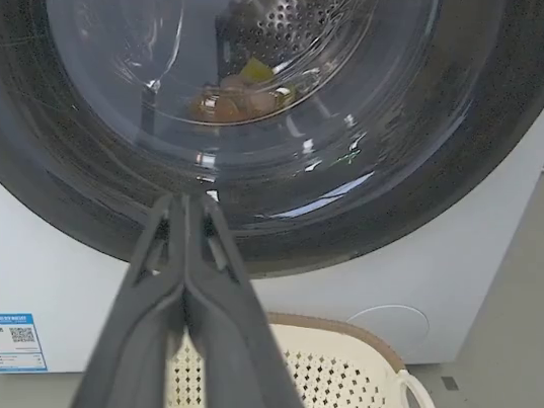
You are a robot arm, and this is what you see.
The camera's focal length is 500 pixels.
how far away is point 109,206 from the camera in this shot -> 44 cm
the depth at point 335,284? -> 58 cm
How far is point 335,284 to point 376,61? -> 25 cm
